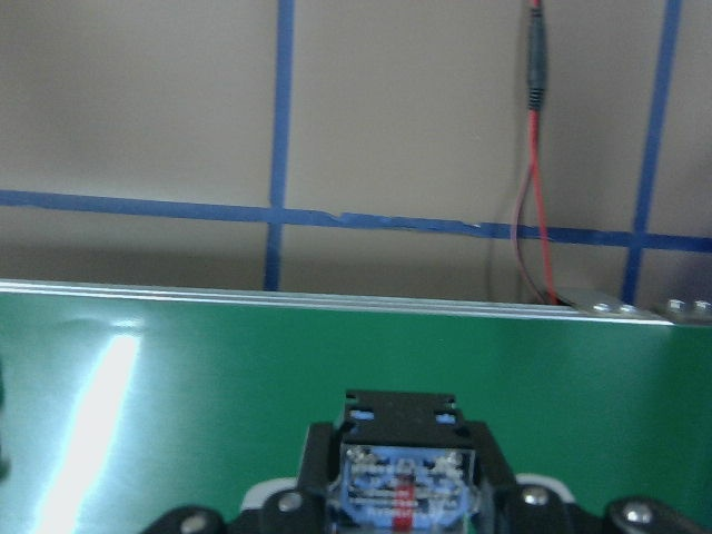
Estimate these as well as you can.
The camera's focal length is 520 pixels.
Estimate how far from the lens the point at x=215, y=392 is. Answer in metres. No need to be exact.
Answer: 0.28
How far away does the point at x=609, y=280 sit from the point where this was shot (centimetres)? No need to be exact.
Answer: 34
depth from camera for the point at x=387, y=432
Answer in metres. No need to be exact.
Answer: 0.14
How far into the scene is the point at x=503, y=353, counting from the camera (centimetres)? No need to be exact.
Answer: 27
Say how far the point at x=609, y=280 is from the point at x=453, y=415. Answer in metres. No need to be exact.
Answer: 0.24
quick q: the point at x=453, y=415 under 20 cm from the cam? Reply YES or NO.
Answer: YES
